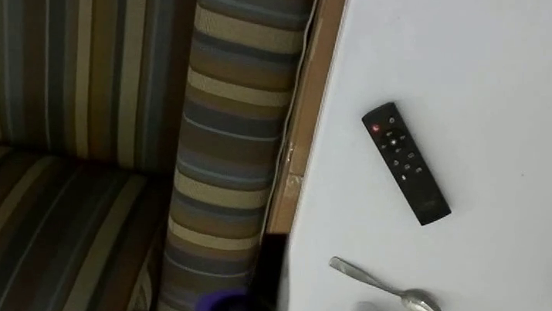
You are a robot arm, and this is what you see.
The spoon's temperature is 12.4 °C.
the depth at the spot at (349,188)? Use centimetres.
Answer:
64.2 cm
distance camera the remote at (406,164)
Use centimetres.
Answer:
61.0 cm
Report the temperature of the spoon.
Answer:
The spoon's temperature is 12.4 °C.
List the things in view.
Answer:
A remote control, a metal spoon, a white tabletop and striped upholstered seating are in view.
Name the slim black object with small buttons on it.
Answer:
It is a remote control.
Between the spot at (486,33) and the spot at (206,207), which is nearer the lens?
Answer:
The spot at (486,33)
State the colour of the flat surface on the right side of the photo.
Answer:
The flat surface is white.
